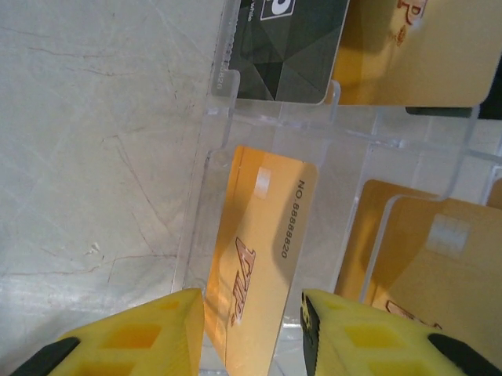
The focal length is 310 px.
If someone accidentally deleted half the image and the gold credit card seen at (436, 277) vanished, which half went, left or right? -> right
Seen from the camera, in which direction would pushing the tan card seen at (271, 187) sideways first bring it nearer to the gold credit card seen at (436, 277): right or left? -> right
